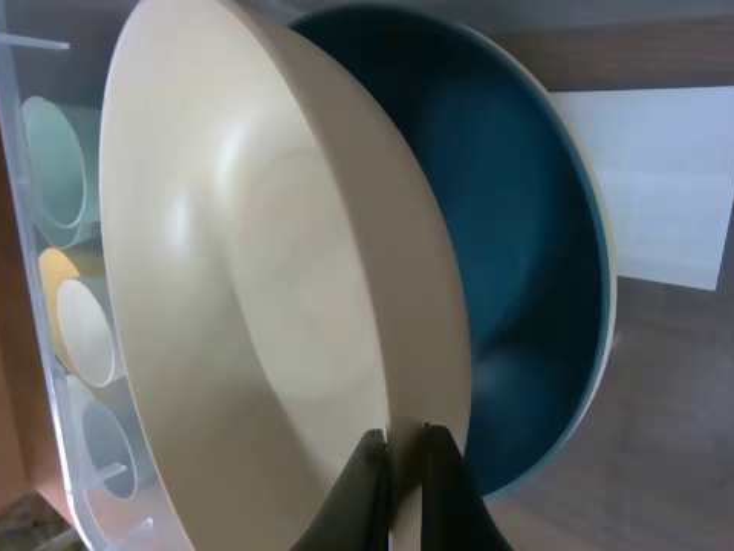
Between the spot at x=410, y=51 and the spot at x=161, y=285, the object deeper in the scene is the spot at x=161, y=285.
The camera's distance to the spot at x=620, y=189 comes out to 8 in.
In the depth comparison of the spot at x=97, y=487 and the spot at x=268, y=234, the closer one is the spot at x=268, y=234.
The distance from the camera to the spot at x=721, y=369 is 7 in.
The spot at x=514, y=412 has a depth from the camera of 8 in.
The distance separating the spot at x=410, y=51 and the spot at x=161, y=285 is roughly 6 in.
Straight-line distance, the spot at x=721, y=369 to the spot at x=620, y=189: 3 in.
